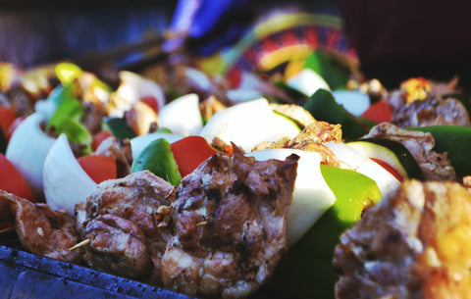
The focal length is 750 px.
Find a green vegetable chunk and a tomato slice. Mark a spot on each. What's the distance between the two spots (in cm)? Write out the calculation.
Green vegetable chunk: pixel (324, 237), depth ≈ 30.0 cm
Tomato slice: pixel (191, 153), depth ≈ 35.5 cm
Gap across the image ≈ 6.5 cm
Depth gap = 35.5 − 30.0 = 5.5 cm
Distance = √(gap across the image² + depth gap²) = √(6.5² + 5.5²) = 8.5 cm
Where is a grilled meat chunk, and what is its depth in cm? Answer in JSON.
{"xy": [229, 226], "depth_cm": 28.9}
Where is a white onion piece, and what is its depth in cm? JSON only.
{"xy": [303, 190], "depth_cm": 29.9}
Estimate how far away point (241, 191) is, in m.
0.29
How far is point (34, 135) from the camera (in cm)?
43.5
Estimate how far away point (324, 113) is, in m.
0.41
